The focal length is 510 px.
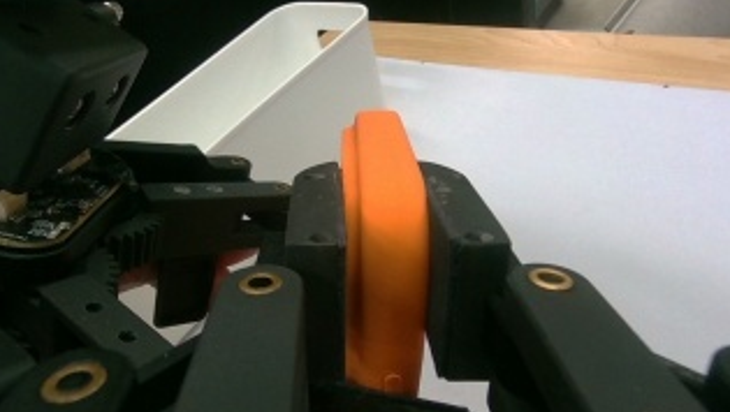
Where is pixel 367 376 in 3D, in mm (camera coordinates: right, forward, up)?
(0, 96, -33)

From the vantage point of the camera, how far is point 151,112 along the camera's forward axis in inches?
13.34

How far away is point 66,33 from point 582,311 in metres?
0.107

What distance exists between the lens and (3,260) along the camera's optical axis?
0.090 m

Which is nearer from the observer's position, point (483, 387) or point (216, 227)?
point (216, 227)

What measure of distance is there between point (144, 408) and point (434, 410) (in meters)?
0.049

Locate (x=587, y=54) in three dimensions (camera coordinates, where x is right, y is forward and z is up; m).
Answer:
(0.193, 0.449, 0.132)

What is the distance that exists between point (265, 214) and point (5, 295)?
0.071 meters

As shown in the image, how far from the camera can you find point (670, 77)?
0.398 metres

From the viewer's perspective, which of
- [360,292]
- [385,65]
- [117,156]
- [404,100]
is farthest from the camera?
[385,65]

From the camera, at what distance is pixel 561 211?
0.306 m

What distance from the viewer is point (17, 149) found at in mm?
92

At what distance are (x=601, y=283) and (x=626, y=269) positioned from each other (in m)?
0.015

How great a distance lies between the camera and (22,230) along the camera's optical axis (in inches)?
3.81

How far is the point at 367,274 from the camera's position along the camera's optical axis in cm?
8.7

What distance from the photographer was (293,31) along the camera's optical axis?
0.409 meters

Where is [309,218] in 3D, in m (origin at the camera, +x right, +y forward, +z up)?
(-0.009, 0.083, -0.002)

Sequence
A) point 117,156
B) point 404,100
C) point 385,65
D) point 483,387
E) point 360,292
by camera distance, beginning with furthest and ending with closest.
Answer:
point 385,65, point 404,100, point 483,387, point 117,156, point 360,292

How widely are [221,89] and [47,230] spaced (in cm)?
29.3

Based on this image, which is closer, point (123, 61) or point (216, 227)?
point (123, 61)

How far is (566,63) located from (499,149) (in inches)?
5.68

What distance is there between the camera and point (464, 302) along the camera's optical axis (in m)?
0.079

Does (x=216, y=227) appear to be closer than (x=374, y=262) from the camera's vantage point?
No
